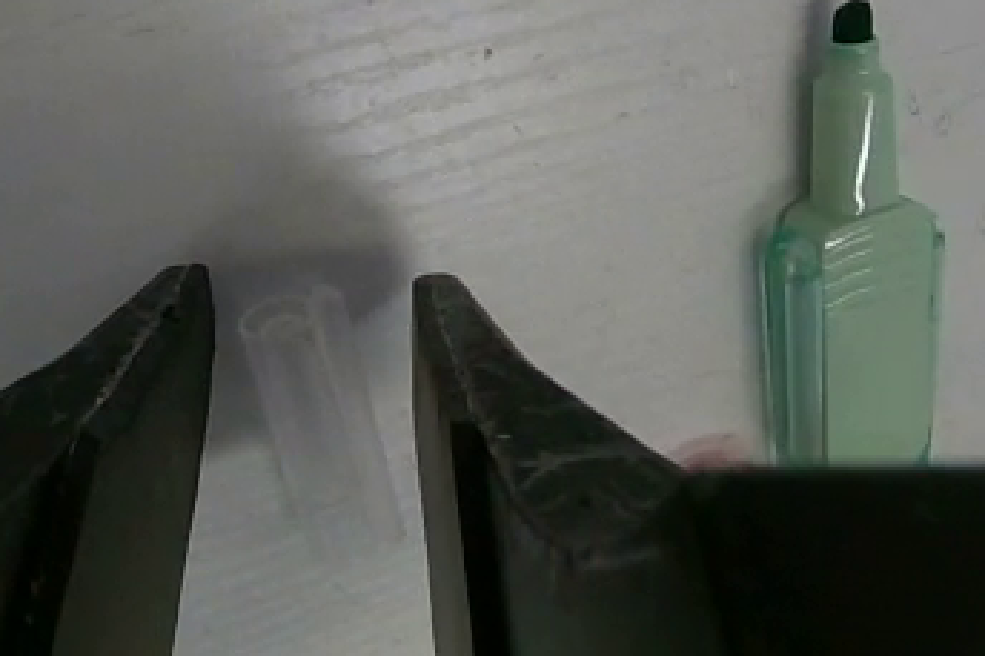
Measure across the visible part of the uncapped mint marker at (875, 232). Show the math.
True size ≈ 2.6 cm
Edge pixels: (763, 232), (940, 232)
Size in pixels = 940 - 763 = 177 px
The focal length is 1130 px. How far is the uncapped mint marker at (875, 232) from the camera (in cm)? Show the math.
Depth = focal length × true size / size in pixels = 1130 × 2.6 / 177 = 16.6 cm
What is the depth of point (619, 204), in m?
0.16
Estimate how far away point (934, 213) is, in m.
0.17
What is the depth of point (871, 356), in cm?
17.0
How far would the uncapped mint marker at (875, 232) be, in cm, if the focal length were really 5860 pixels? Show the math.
Depth = focal length × true size / size in pixels = 5860 × 2.6 / 177 = 86.1 cm
